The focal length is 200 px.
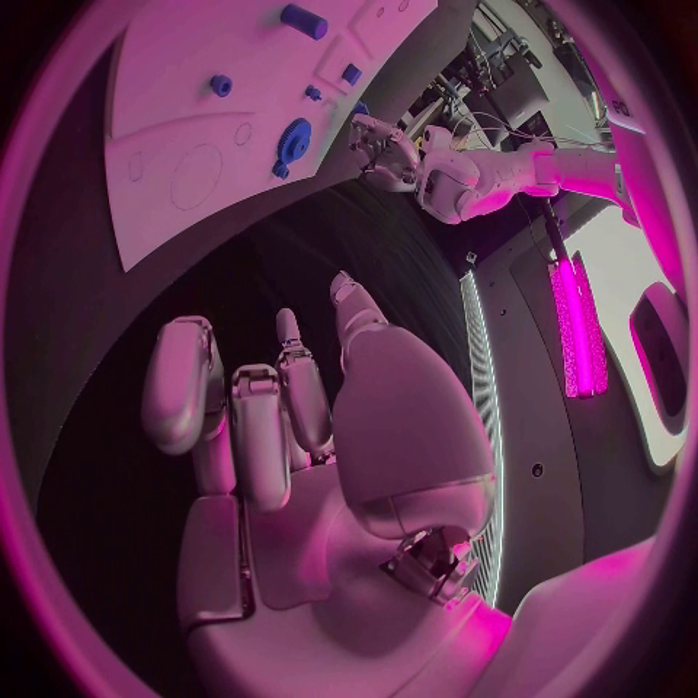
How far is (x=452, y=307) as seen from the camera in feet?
6.483

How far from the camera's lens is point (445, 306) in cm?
184.1

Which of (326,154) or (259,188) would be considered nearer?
(259,188)

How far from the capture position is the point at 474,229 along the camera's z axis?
214.2cm

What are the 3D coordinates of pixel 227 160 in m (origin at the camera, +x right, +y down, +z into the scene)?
(-0.129, -0.167, 0.156)

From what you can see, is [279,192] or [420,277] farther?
[420,277]

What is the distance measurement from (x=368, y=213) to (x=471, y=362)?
1.492 meters

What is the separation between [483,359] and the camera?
1.611m

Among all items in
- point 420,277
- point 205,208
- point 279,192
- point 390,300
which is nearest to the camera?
point 205,208

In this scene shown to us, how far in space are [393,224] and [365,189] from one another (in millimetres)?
363

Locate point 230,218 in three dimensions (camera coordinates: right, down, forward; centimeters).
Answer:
(-17.9, -16.5, 25.5)

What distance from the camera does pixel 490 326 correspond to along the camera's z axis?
1.731 metres

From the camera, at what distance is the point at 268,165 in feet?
0.737

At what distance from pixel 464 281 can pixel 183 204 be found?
310.7 cm

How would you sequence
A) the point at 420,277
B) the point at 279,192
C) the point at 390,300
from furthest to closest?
1. the point at 420,277
2. the point at 390,300
3. the point at 279,192

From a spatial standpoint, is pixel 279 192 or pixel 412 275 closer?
pixel 279 192

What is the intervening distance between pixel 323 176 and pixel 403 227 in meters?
1.631

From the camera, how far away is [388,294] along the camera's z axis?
1.237m

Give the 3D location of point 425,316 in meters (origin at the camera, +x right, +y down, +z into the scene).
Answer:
(0.649, -0.210, 1.477)

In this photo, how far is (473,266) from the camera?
242.1cm

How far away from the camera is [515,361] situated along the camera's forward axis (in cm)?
130.1

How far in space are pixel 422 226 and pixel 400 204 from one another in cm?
44.8

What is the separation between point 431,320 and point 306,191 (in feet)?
4.485
